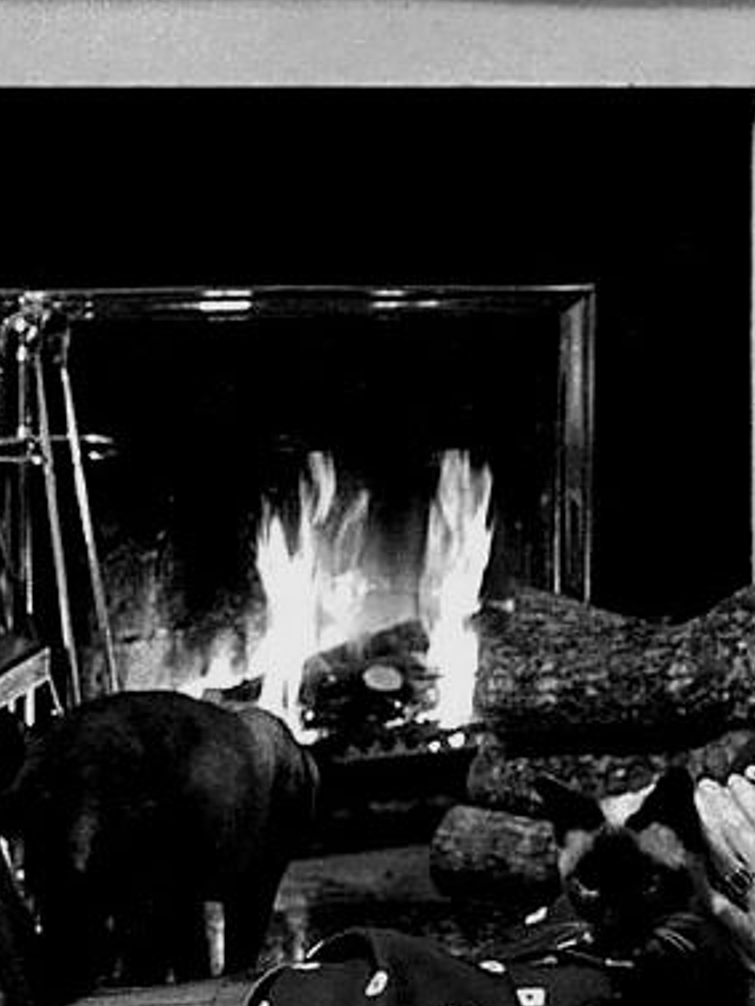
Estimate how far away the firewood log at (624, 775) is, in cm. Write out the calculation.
Endpoints: (468, 778), (728, 764)
Actual size ≈ 31.8 cm
Apparent size = sqrt((728 - 468)^2 + (778 - 764)^2) = 260 px
Focal length ≈ 2890 px
Depth = focal length * actual size / apparent size = 2890 * 31.8 / 260 = 353.5 cm
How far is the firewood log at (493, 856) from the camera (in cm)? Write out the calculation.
Endpoints: (428, 856), (558, 856)
Actual size ≈ 15.5 cm
Apparent size = 558 - 428 = 130 px
Depth = focal length * actual size / apparent size = 2890 * 15.5 / 130 = 344.6 cm
